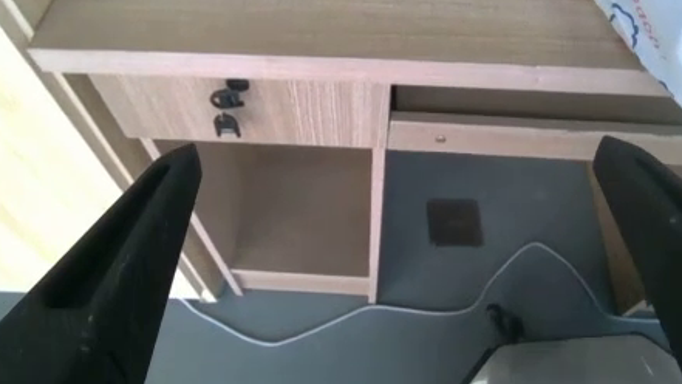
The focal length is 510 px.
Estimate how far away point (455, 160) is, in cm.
119.4
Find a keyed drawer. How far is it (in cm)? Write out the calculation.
Position in the image: (167, 107)
Endpoints: (107, 105), (387, 116)
Size in the image = √((387 - 107)² + (116 - 105)²) = 280 px
Physical size ≈ 27.8 cm
Depth = focal length · physical size / size in the image = 510 · 27.8 / 280 = 50.6 cm
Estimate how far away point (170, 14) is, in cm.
44.9
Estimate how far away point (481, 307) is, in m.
1.004
